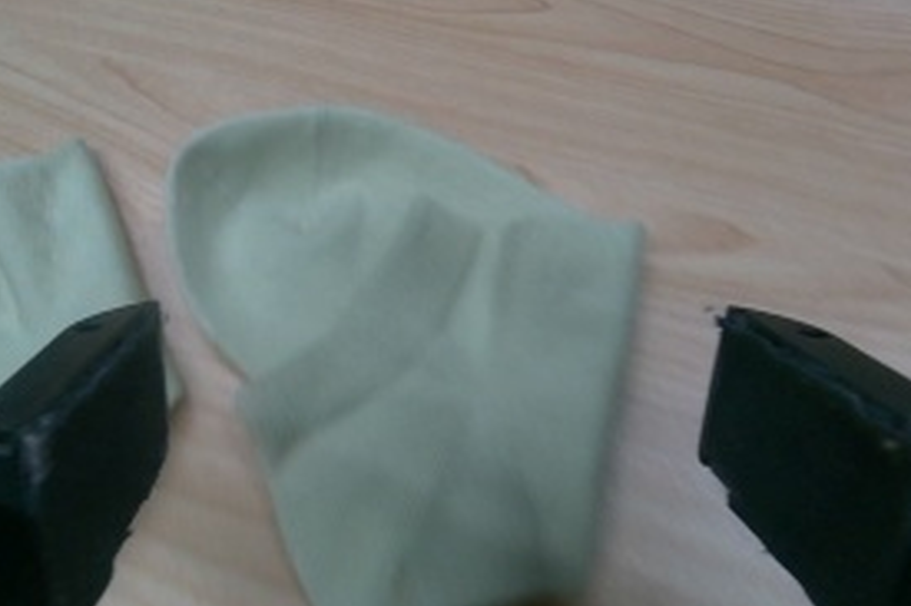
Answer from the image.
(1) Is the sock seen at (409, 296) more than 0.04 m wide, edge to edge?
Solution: yes
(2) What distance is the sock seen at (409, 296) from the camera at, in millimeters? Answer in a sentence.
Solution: The depth of the sock seen at (409, 296) is 171 mm.
